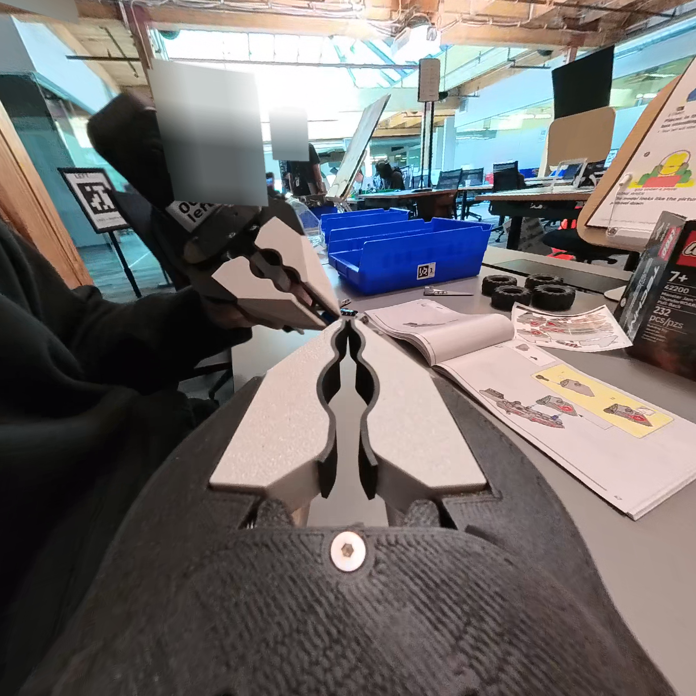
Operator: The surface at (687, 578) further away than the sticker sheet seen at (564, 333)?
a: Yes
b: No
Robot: b: No
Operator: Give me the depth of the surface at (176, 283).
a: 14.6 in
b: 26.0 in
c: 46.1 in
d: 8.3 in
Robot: c: 46.1 in
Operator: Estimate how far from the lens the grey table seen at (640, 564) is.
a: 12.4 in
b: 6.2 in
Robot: b: 6.2 in
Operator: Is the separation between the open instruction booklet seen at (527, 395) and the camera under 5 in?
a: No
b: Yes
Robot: a: No
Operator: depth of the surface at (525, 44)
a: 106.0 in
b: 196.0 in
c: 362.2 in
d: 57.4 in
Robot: b: 196.0 in
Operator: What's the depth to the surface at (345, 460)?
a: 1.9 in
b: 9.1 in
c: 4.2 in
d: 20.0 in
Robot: b: 9.1 in
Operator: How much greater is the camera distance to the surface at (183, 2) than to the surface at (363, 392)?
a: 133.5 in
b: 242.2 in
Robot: a: 133.5 in
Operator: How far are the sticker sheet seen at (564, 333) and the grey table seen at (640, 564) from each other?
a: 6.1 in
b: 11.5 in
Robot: b: 11.5 in
